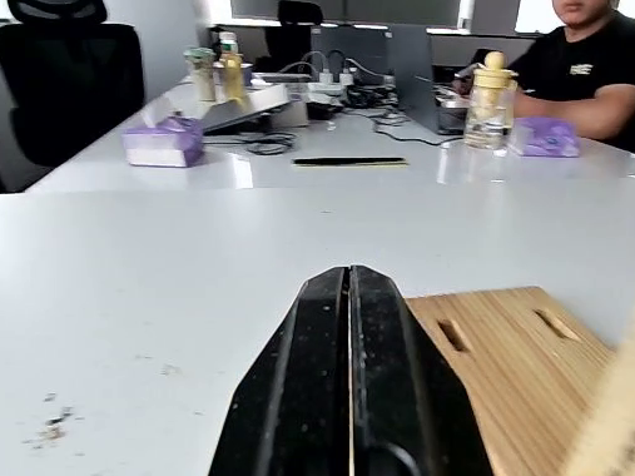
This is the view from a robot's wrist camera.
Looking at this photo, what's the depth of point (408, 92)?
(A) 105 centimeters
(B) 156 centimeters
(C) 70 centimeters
(A)
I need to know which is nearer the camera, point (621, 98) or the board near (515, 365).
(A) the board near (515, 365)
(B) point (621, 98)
(A)
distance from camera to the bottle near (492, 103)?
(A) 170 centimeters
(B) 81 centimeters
(B)
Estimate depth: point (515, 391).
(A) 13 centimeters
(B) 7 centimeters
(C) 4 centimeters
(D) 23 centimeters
(D)
